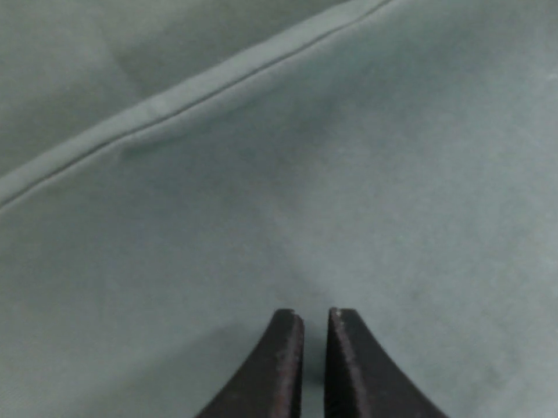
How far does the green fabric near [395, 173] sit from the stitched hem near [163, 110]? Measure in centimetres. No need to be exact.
I'd say 6 centimetres.
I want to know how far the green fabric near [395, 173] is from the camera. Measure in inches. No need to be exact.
Approximately 5 inches.
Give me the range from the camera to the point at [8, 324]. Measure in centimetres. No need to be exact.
12 centimetres.
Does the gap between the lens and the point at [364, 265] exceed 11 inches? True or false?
False.
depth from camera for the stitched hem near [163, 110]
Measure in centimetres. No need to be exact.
Close to 12 centimetres.
